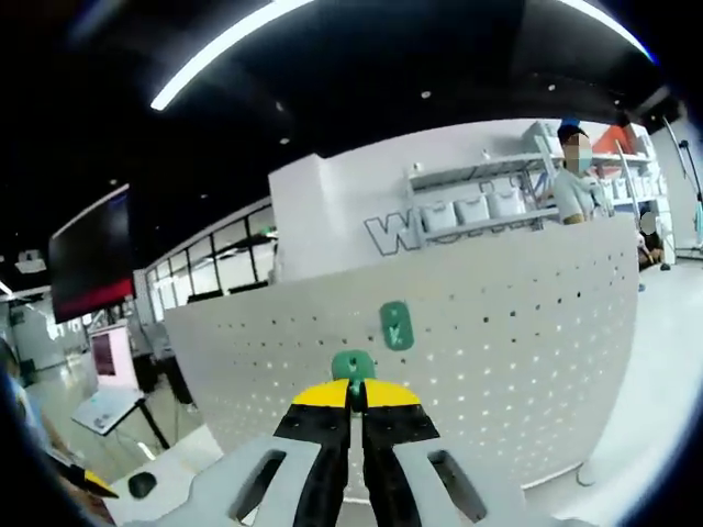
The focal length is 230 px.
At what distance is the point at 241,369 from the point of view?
0.855 ft

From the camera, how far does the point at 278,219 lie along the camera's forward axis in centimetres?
277.1

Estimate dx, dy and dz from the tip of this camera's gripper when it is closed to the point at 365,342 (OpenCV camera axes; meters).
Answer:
(-0.003, 0.008, 0.076)

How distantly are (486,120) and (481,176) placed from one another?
86.9cm

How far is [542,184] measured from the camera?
1.884 m

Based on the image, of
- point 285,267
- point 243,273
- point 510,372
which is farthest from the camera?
point 243,273

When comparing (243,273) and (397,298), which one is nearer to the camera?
(397,298)

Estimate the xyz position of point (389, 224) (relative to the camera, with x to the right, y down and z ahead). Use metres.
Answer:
(0.389, -0.546, 2.633)

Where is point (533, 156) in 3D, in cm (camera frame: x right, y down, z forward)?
(176.2, -114.6, 159.3)

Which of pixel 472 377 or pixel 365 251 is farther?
pixel 365 251

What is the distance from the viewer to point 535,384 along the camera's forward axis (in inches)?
6.16

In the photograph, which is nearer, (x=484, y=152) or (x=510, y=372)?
(x=510, y=372)

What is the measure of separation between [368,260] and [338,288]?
2545mm

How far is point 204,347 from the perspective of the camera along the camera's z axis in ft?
0.931

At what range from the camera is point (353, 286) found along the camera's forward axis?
203 mm

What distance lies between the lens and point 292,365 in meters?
0.232

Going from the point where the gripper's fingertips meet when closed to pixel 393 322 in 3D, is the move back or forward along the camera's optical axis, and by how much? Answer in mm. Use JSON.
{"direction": "forward", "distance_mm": 67}

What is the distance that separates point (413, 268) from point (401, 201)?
2.554m

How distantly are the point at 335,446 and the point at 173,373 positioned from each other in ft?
9.638

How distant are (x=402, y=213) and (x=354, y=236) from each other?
63.5 centimetres

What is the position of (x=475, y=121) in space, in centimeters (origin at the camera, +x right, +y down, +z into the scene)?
(146.5, -184.9, 214.0)

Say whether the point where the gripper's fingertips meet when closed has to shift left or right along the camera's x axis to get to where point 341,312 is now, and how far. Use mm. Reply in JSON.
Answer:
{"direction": "left", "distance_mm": 24}

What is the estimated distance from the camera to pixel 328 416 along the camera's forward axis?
0.070 metres

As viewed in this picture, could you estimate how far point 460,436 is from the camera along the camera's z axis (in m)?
0.182

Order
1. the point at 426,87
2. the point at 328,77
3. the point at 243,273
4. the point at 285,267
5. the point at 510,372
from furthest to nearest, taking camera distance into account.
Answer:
the point at 243,273, the point at 285,267, the point at 426,87, the point at 328,77, the point at 510,372

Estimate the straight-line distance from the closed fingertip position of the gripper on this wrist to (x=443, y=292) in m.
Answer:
0.089

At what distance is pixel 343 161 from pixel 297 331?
9.485ft
